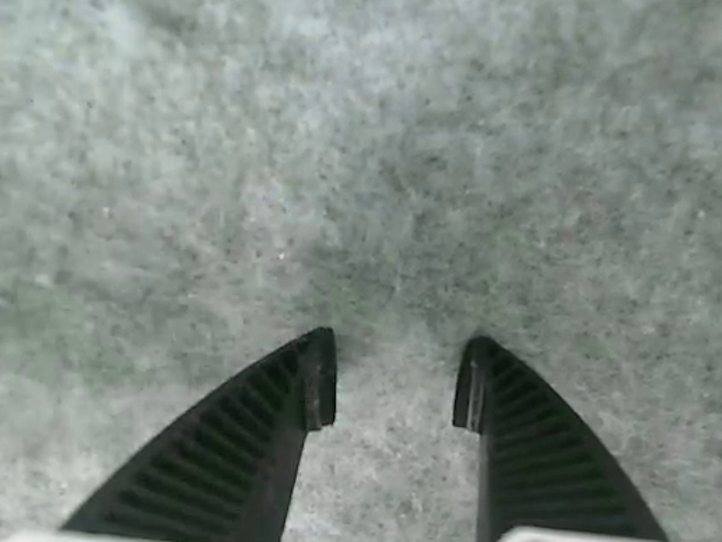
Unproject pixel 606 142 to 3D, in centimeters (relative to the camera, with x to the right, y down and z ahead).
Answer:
(5.4, -2.8, 13.7)

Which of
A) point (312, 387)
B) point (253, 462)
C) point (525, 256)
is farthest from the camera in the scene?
point (525, 256)

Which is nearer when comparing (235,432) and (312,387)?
(235,432)

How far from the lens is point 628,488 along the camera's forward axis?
0.295 feet

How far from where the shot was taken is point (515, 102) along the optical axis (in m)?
0.135

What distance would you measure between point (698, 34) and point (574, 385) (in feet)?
0.280

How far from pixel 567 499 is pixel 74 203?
0.394ft

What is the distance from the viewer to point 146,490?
8.9cm

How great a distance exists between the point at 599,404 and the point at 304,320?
7.8 cm

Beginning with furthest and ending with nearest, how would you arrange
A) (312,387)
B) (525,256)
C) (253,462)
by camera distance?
1. (525,256)
2. (312,387)
3. (253,462)

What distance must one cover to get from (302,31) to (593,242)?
8.1cm

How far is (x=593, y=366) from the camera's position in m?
0.157

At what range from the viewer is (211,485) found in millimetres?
92

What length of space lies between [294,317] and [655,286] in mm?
87

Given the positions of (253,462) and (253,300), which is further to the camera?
(253,300)

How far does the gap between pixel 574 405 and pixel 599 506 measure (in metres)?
0.077

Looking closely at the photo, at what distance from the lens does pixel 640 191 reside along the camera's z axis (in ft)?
0.461

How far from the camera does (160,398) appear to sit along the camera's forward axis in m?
0.163

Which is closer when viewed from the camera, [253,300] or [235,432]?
[235,432]

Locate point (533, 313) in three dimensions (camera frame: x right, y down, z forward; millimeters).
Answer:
(42, 10, 152)

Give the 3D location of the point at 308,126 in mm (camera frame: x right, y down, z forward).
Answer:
(-12, -32, 138)

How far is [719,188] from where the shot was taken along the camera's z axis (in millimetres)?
140

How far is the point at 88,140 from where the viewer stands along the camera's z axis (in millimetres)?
141
